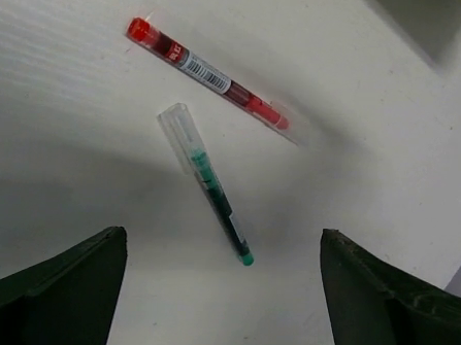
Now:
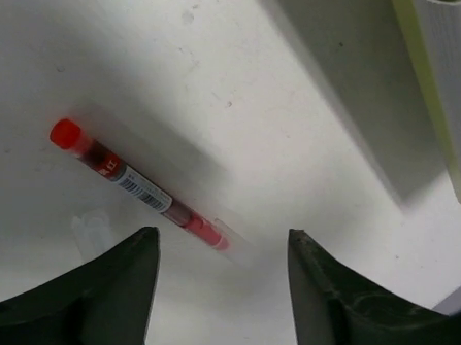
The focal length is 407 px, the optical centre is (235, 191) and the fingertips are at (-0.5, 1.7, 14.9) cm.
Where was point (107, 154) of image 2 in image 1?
[172, 41]
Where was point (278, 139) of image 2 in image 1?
[300, 10]
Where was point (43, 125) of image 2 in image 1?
[121, 25]
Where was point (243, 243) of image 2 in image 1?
[301, 123]
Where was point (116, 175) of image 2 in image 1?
[183, 58]
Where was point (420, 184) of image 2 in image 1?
[446, 38]
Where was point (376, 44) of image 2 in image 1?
out of view
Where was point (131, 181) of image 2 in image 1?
[196, 62]
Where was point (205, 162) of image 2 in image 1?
[248, 45]
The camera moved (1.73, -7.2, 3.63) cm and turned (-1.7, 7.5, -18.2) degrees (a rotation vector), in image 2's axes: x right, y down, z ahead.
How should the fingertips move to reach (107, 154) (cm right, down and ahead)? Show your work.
In image 1: (172, 41)
Lens distortion: small
With the camera's turn undone = (172, 41) rotated by (1.7, -7.5, 18.2) degrees = (170, 3)
Disparity in y = 3 − 154 = -151 px
Pixels from centre = 3 − 191 = -188 px
Depth = (focal length × move down − pixels from centre × move ahead) / disparity = (407 × (-7.2) − (-188) × 3.63) / (-151) = (-2930.4 − (-682.44)) / (-151) = -2247.96 / (-151) = 14.9 cm
Right of the camera = (x − centre x) × depth / focal length = (107 − 235) × 14.9 / 407 = -4.7 cm
Down from the camera = (y − centre y) × depth / focal length = (154 − 191) × 14.9 / 407 = -1.4 cm
From the fingertips = (right, down, depth) − fingertips = (-4.7, -1.4, 14.9) − (-0.5, 1.7, 14.9) = (-4.2, -3.1, 0.0) cm
Would closing now pinch that exact spot? no
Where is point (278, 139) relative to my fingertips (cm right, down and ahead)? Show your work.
In image 1: (300, 10)
Lens distortion: small
With the camera's turn undone = (300, 10) rotated by (1.7, -7.5, 18.2) degrees = (302, 20)
Disparity in y = 20 − 139 = -119 px
Pixels from centre = 20 − 191 = -171 px
Depth = (focal length × move down − pixels from centre × move ahead) / disparity = (407 × (-7.2) − (-171) × 3.63) / (-119) = (-2930.4 − (-620.73)) / (-119) = -2309.67 / (-119) = 19.4 cm
Right of the camera = (x − centre x) × depth / focal length = (278 − 235) × 19.4 / 407 = 2.0 cm
Down from the camera = (y − centre y) × depth / focal length = (139 − 191) × 19.4 / 407 = -2.5 cm
From the fingertips = (right, down, depth) − fingertips = (2.0, -2.5, 19.4) − (-0.5, 1.7, 14.9) = (2.5, -4.2, 4.5) cm
Would closing now pinch that exact spot? no
